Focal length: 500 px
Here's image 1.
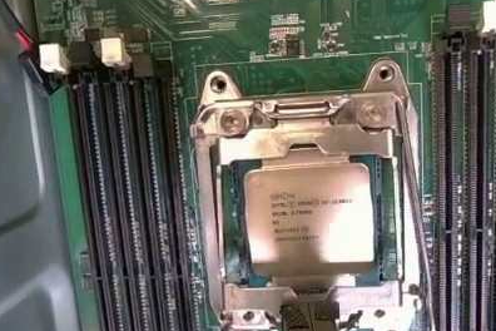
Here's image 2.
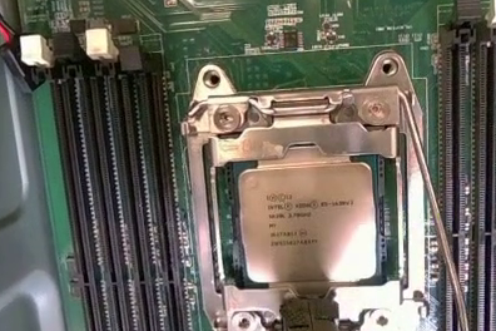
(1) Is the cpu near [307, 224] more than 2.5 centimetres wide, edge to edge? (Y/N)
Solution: Y
